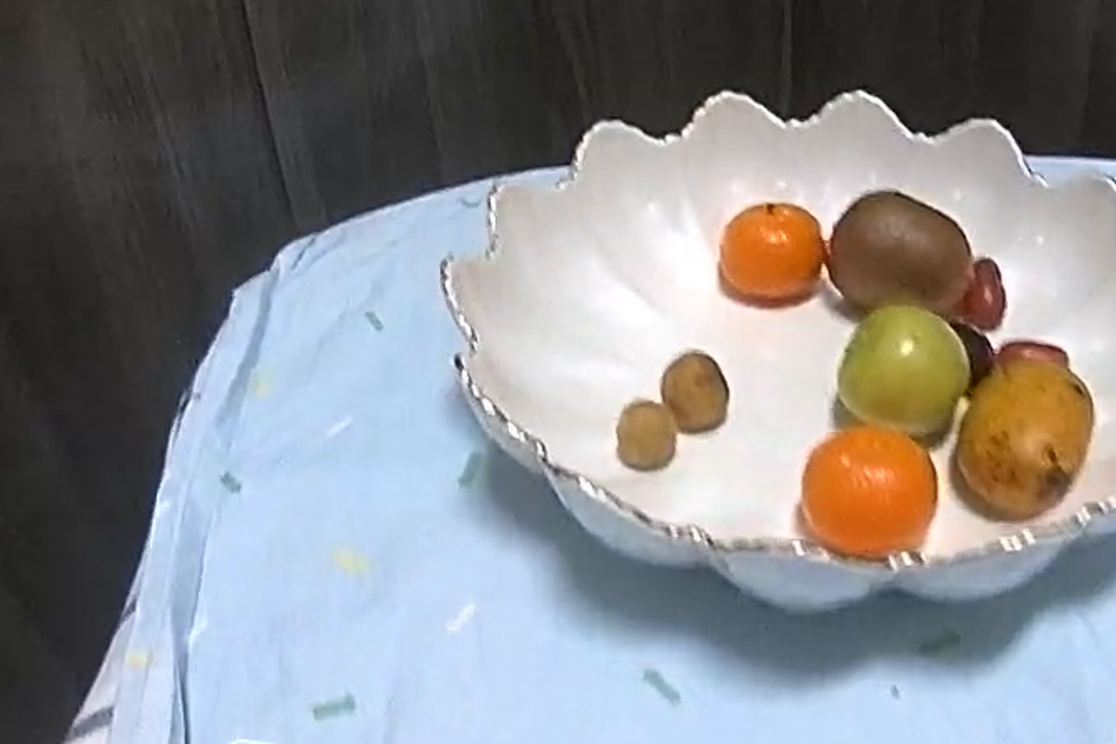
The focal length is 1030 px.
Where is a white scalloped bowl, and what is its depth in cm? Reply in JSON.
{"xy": [574, 274], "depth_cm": 41.8}
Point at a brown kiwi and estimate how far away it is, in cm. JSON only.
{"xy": [899, 249], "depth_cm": 40.2}
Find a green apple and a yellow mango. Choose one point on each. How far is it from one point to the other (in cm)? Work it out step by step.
Green apple: at (903, 369), depth ≈ 35.2 cm
Yellow mango: at (1025, 436), depth ≈ 32.6 cm
Difference across the image ≈ 4.3 cm
Depth difference = 35.2 − 32.6 = 2.6 cm
Straight-line distance = √(difference across the image² + depth difference²) = √(4.3² + 2.6²) = 5.0 cm
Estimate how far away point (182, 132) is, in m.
0.49
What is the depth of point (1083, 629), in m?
0.32
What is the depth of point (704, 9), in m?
0.71
